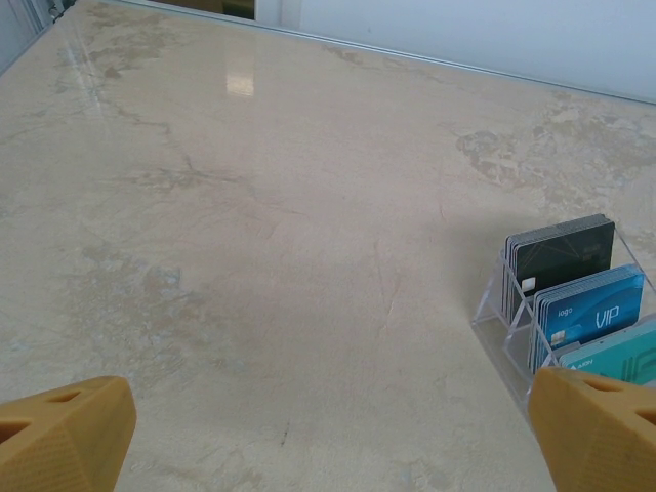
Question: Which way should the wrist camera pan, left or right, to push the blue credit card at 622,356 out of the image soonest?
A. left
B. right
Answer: A

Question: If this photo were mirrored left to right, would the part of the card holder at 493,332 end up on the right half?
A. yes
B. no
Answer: B

